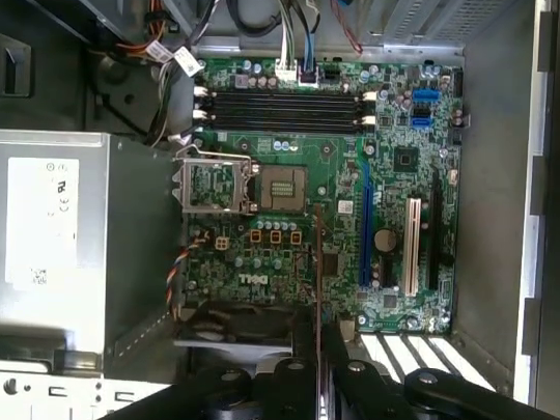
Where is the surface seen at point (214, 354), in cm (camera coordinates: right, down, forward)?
(-3.8, 8.4, 23.9)

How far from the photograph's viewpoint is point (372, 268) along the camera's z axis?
0.370 meters

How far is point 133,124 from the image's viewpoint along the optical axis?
38.1cm

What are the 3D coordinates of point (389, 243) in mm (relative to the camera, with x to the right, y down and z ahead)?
(97, 29, 363)

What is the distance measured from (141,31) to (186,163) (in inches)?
4.86

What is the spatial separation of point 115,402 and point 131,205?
11.8cm

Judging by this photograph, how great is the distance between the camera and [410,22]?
12.67 inches

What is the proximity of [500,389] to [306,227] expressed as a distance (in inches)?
7.48

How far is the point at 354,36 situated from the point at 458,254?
218 mm

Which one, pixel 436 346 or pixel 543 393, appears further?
pixel 436 346

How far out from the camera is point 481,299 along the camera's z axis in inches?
12.55

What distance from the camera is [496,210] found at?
0.299 meters

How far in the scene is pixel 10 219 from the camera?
0.239 metres

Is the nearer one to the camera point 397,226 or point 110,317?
point 110,317

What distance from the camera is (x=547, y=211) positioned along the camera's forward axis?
21.4 cm

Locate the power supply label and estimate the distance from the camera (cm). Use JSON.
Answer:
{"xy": [40, 218], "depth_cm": 23.9}

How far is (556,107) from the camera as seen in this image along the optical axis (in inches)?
8.33
